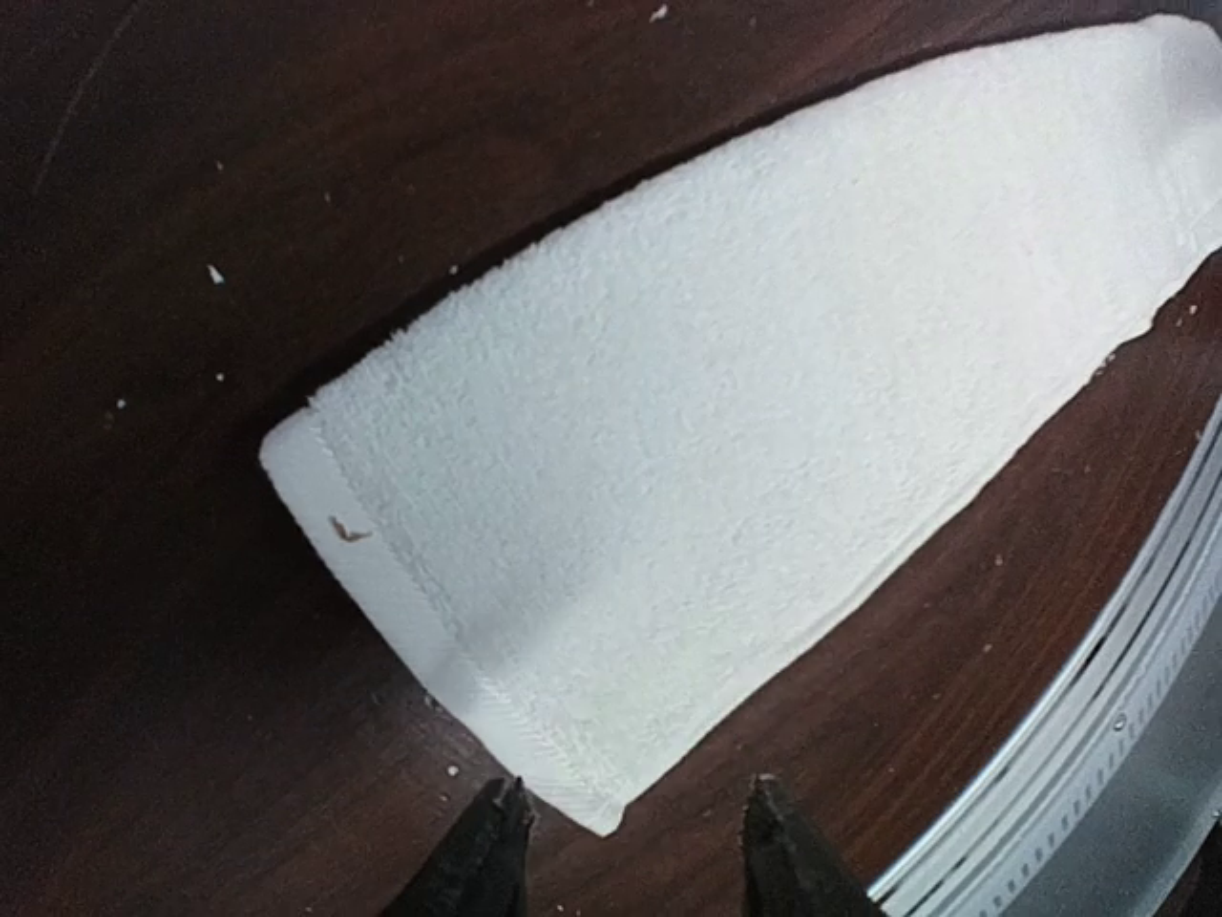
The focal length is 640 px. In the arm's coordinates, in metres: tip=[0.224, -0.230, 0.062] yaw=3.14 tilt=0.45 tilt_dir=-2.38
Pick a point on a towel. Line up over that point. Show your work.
Towel: pixel (604, 488)
Going straight down, the gripper lands at: (553, 673)
Offset right in the picture ~ 0.013 m
Offset up in the picture ~ 0.045 m
Picture right, in the arm's axes = (cos(yaw), sin(yaw)) = (cos(3.14), sin(3.14)) = (-1.000, 0.002)
Picture up, in the arm's axes = (-sin(yaw), cos(yaw)) = (-0.002, -1.000)
Move = offset right * picture right + offset up * picture up = 0.013 * (-1.000, 0.002) + 0.045 * (-0.002, -1.000) = (-0.013, -0.045) m
Goal = tip + move = (0.224, -0.230) + (-0.013, -0.045) = (0.211, -0.275) m
Distance to move = sqrt((-0.013)**2 + (-0.045)**2) = 0.047 m
Lined up already (within 0.02 m)? 0.047 >= 0.02, so no
